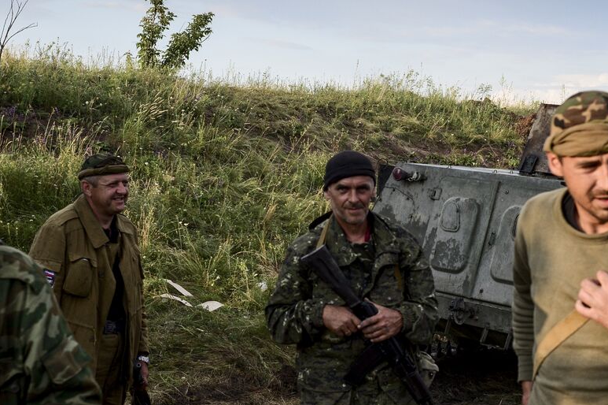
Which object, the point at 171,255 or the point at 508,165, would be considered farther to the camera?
the point at 508,165

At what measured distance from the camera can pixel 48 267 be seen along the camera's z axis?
15.0 feet

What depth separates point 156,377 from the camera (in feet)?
24.9

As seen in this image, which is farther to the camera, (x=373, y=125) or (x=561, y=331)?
(x=373, y=125)

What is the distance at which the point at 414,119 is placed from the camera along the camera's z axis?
1680 cm

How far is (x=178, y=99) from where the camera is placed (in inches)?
561

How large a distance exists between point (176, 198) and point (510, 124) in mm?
9036

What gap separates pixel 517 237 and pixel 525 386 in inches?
18.5

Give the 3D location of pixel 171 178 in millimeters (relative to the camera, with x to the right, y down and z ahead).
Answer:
(-1602, -289, 11852)

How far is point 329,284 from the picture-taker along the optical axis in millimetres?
4161

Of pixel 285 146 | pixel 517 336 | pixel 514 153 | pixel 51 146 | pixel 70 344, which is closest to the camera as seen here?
pixel 70 344

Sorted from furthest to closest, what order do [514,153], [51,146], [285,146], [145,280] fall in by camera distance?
1. [514,153]
2. [285,146]
3. [51,146]
4. [145,280]

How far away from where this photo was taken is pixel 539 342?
2.58 m

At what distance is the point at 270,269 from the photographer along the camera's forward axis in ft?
34.3

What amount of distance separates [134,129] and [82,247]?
8217 millimetres

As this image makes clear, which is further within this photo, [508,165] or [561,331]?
[508,165]

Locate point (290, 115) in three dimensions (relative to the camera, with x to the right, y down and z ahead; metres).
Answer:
(-0.21, -1.40, 15.63)

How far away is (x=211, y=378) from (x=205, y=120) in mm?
7081

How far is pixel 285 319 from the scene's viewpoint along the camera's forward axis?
4199 millimetres

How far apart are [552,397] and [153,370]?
5.59 m

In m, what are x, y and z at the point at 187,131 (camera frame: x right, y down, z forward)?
(-1.60, -0.98, 13.47)

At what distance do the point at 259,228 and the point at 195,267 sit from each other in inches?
69.4

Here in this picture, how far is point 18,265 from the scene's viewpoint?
2194mm
